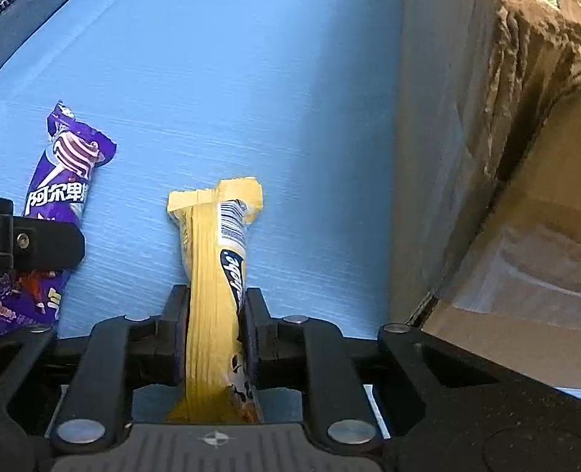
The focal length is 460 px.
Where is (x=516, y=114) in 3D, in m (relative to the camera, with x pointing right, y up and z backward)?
(0.043, 0.021, -0.077)

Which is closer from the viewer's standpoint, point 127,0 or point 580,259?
point 580,259

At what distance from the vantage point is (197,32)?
0.949 ft

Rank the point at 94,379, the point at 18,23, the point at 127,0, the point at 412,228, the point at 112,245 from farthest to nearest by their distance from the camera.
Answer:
the point at 127,0 > the point at 18,23 > the point at 112,245 > the point at 412,228 > the point at 94,379

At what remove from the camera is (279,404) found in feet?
0.46

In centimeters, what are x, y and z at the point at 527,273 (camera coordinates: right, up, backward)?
(6.0, -1.0, -10.5)

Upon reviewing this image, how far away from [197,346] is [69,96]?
204mm

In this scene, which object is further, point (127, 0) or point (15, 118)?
point (127, 0)

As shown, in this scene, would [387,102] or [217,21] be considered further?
[217,21]

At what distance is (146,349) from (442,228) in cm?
7.8

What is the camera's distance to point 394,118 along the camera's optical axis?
9.49 inches

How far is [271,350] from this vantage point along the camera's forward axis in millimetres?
96

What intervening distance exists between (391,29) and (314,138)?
134mm

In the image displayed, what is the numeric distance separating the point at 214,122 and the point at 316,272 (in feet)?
0.34

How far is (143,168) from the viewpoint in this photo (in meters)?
0.21

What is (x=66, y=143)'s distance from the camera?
18.2cm

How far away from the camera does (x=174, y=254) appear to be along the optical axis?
0.613 ft

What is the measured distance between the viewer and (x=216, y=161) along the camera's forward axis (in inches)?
8.61

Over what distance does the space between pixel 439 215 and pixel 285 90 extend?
0.529 ft

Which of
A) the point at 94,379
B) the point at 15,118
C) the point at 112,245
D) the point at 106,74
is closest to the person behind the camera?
the point at 94,379

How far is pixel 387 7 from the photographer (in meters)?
0.32

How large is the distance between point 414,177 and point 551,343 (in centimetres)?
7.7

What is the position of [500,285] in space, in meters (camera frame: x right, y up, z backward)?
(0.056, -0.014, -0.112)
